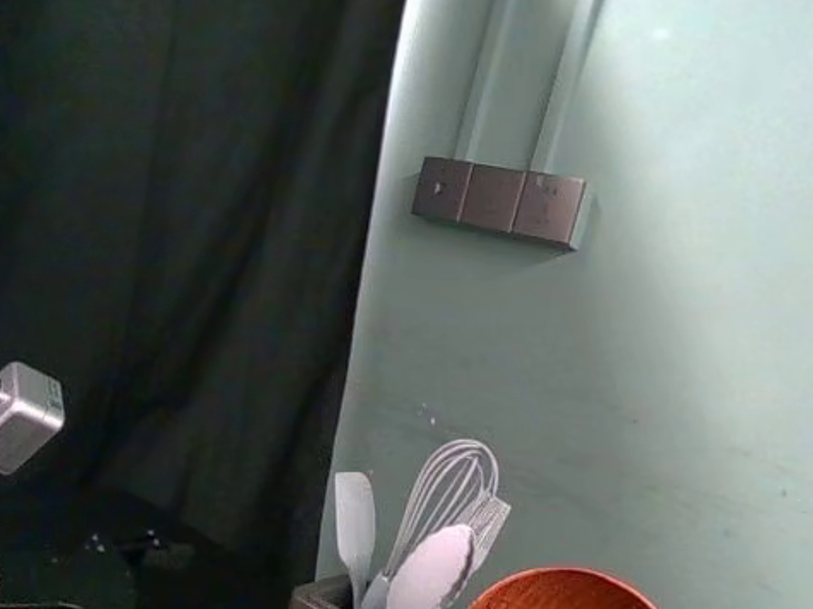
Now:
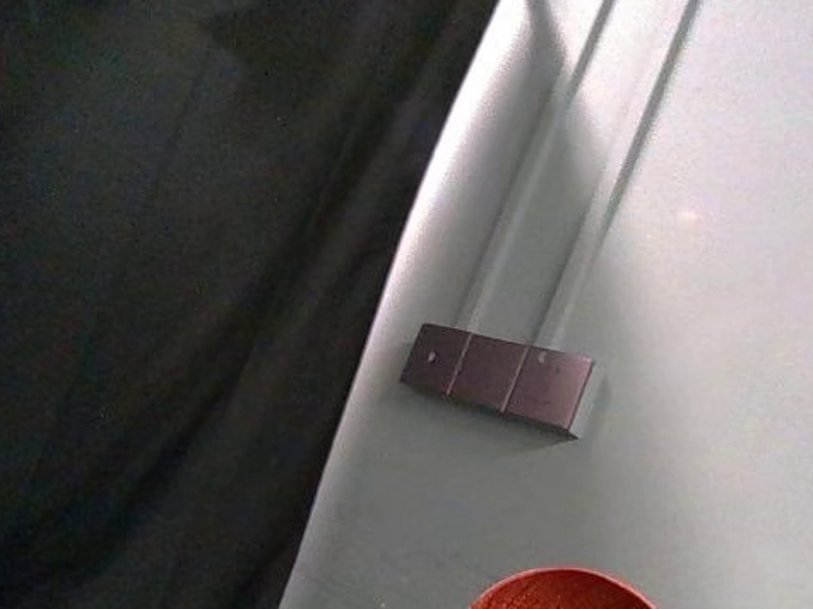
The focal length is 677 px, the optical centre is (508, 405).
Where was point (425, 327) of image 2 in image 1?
[427, 160]
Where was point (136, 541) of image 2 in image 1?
[212, 375]
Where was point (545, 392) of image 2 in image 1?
[544, 213]
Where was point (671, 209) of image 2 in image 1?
[647, 26]
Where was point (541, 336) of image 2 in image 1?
[536, 159]
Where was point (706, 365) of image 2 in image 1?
[683, 176]
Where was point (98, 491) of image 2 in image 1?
[175, 337]
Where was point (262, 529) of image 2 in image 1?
[314, 354]
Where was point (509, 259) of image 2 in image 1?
[497, 85]
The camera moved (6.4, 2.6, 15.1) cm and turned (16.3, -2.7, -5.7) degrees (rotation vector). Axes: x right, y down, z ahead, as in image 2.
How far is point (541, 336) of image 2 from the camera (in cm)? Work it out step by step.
Same point in image 1: (536, 159)
Lens distortion: small
Without the rotation = (536, 159) rotated by (-16.3, 2.7, 5.7) degrees = (579, 366)
Parallax in x = 579 - 541 = 38 px
Pixels from centre = 579 - 508 = 71 px
Depth = (focal length * move right - pixels from centre * move ahead) / parallax = (677 * 6.4 - 71 * 15.1) / 38 = (4332.8 - 1072.1) / 38 = 3260.7 / 38 = 85.8 cm
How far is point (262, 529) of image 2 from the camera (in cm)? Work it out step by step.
Same point in image 1: (314, 354)
Lens distortion: small
Without the rotation = (314, 354) rotated by (-16.3, 2.7, 5.7) degrees = (342, 530)
Parallax in x = 342 - 262 = 80 px
Pixels from centre = 342 - 508 = -166 px
Depth = (focal length * move right - pixels from centre * move ahead) / parallax = (677 * 6.4 - (-166) * 15.1) / 80 = (4332.8 - (-2506.6)) / 80 = 6839.4 / 80 = 85.5 cm
